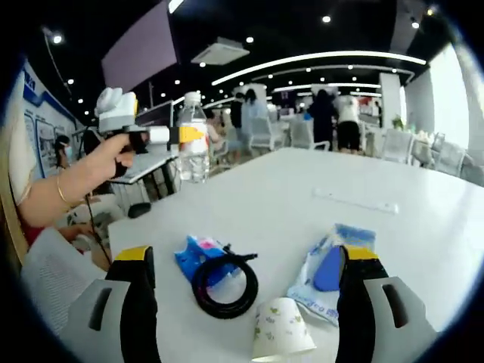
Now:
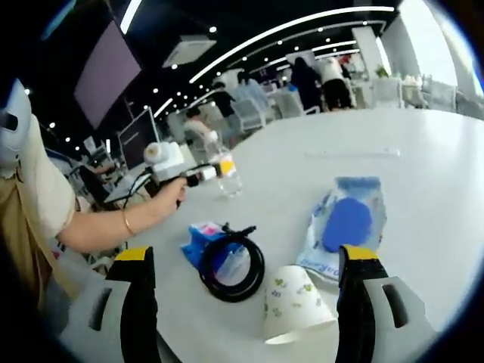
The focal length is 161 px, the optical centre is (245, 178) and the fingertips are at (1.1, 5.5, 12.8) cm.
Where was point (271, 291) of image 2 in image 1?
[265, 317]
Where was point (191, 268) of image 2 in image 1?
[183, 278]
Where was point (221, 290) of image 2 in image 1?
[212, 306]
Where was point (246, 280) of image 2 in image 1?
[239, 301]
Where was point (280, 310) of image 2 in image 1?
[273, 335]
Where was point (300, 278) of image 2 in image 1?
[293, 310]
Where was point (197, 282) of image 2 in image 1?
[189, 294]
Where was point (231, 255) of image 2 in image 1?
[228, 276]
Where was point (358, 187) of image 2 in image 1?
[355, 237]
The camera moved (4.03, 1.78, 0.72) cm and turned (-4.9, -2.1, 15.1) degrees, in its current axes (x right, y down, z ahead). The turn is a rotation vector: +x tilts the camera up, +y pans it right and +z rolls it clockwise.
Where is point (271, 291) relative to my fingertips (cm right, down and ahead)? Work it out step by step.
Match in image 1: (265, 317)
Lens distortion: too large to triangulate
Depth ≈ 13.4 cm
Right of the camera ≈ 2.7 cm
Down from the camera ≈ 11.6 cm
From the fingertips = (right, down, depth) - fingertips = (2.7, 11.6, 13.4) - (1.1, 5.5, 12.8) = (1.6, 6.1, 0.6) cm
Between the fingers? no
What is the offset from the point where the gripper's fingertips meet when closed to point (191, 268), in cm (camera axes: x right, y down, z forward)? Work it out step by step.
Match in image 1: (183, 278)
Lens distortion: too large to triangulate
Depth ≈ 25.7 cm
Right of the camera ≈ -10.1 cm
Down from the camera ≈ 17.1 cm
From the fingertips = (right, down, depth) - fingertips = (-10.1, 17.1, 25.7) - (1.1, 5.5, 12.8) = (-11.2, 11.6, 12.9) cm
Between the fingers? no
